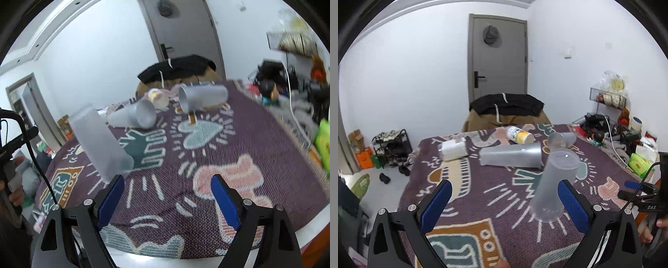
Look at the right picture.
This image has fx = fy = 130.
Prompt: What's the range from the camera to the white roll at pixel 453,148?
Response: Approximately 42.0 centimeters.

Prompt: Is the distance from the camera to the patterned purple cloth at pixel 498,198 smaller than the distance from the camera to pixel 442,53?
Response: Yes.

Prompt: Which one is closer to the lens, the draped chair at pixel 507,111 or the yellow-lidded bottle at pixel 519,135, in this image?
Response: The yellow-lidded bottle.

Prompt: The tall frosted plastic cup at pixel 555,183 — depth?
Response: Approximately 19.5 centimeters.

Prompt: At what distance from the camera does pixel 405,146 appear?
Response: Approximately 145.6 centimeters.

